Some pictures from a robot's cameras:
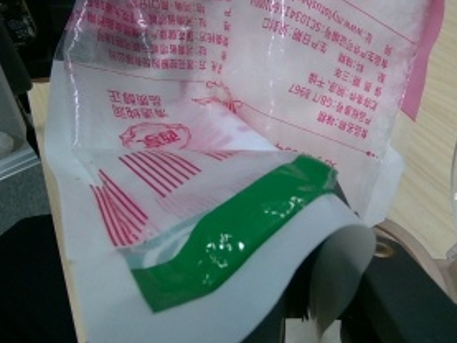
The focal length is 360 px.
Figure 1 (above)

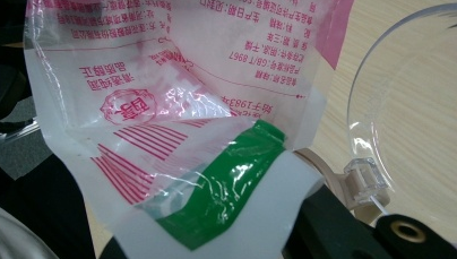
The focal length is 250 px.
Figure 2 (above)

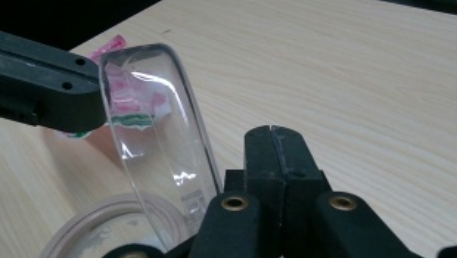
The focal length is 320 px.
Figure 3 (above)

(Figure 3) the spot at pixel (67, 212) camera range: 29 centimeters
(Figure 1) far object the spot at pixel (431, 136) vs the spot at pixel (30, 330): the spot at pixel (30, 330)
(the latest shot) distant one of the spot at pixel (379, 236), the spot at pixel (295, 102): the spot at pixel (295, 102)
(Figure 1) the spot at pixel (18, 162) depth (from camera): 135 centimeters
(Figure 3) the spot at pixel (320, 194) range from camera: 8 centimeters
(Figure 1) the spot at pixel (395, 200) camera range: 25 centimeters
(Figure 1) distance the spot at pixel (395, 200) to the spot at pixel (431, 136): 7 centimeters
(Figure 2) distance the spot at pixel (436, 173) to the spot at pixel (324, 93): 13 centimeters
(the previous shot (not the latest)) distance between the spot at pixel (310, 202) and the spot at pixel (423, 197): 21 centimeters
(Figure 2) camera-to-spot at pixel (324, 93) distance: 28 centimeters
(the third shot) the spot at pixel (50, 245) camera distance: 16 centimeters
